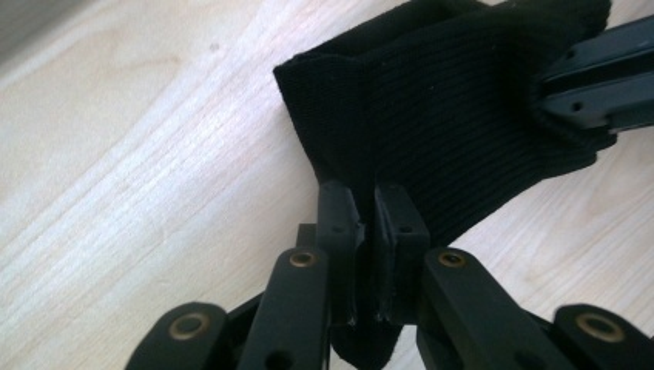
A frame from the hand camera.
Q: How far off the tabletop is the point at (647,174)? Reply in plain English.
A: Its height is 0 mm.
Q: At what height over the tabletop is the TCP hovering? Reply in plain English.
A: The drop is 25 mm.
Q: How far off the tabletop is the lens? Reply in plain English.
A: It's 135 mm up.
